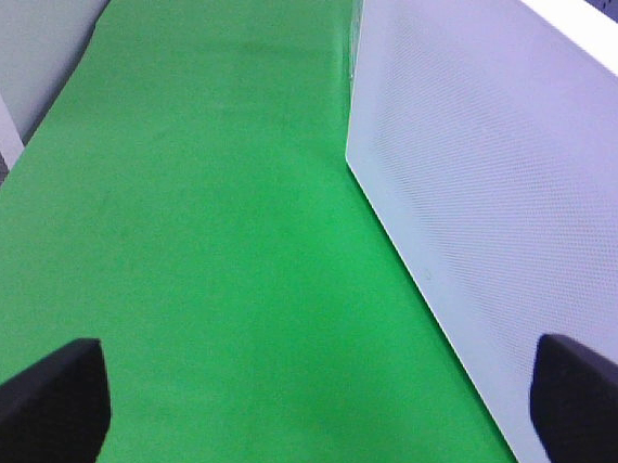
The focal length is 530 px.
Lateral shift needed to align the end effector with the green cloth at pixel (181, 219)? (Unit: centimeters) Should be 12.7 cm to the left.
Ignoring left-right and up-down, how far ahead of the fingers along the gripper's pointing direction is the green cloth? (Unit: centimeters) Around 37.2 cm to go.
